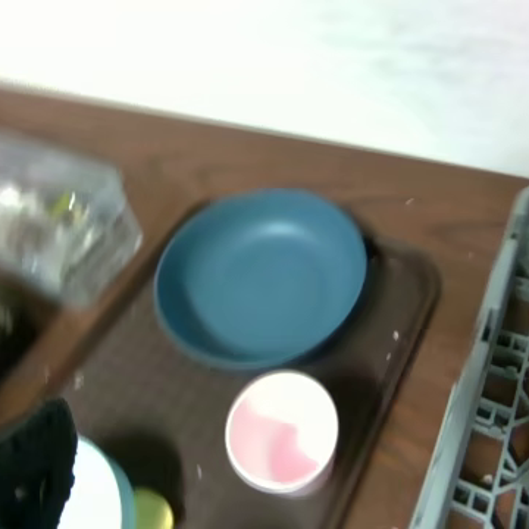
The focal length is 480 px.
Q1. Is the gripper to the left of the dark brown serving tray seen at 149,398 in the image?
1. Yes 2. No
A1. 2.

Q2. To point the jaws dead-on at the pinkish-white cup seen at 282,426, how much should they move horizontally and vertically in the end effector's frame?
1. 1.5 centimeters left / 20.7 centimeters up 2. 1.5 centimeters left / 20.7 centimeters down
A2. 2.

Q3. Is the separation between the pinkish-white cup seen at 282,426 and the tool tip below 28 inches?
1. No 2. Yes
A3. 2.

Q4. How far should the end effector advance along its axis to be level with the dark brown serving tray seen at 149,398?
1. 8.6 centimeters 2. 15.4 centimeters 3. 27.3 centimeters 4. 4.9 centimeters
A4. 3.

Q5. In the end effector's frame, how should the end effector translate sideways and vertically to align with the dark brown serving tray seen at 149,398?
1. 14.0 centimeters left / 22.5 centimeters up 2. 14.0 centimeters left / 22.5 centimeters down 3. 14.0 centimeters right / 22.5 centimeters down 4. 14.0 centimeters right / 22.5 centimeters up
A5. 2.

